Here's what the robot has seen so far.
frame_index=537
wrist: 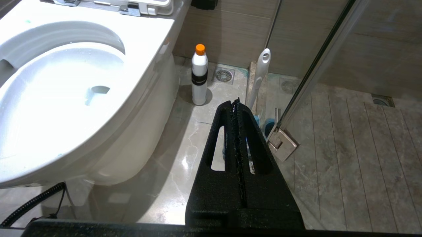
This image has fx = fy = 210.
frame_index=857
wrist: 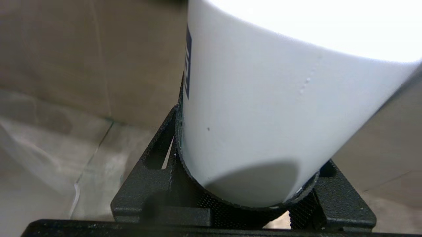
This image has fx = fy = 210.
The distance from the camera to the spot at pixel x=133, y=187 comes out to 0.072 m.
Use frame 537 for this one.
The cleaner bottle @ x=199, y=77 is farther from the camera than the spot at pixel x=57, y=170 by 0.428 m.
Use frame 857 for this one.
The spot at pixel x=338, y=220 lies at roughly 0.066 m from the camera.
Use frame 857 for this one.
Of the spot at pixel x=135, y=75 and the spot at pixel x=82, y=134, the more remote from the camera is the spot at pixel x=82, y=134.
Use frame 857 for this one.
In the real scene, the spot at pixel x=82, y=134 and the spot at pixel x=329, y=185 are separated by 0.488 m, point to point.
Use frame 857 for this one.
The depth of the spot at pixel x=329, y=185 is 0.078 m.
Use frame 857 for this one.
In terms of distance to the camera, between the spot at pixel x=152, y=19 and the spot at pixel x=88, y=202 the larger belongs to the spot at pixel x=88, y=202.
